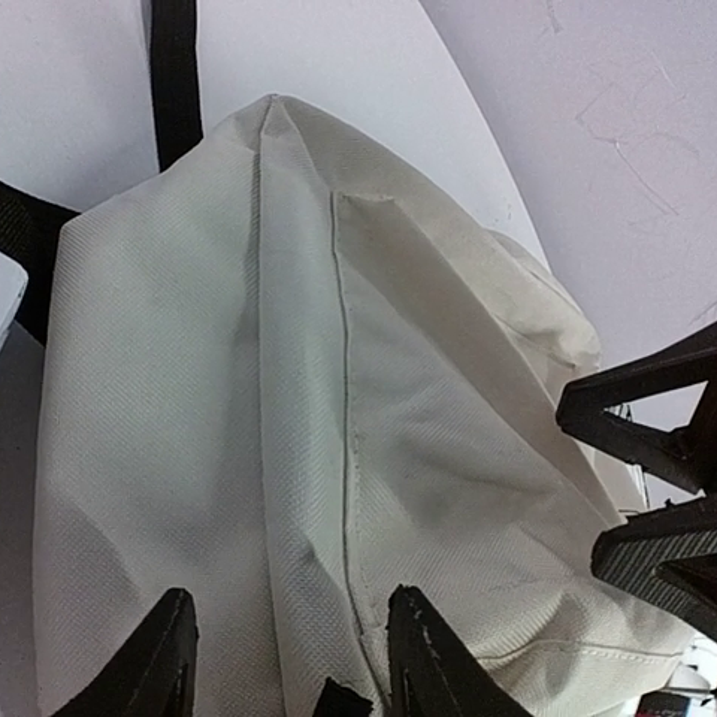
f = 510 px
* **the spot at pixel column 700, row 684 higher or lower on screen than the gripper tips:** lower
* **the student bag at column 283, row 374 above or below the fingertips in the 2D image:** above
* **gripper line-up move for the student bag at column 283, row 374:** 0.004 m left, 0.031 m up
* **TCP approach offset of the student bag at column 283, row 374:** 0.041 m
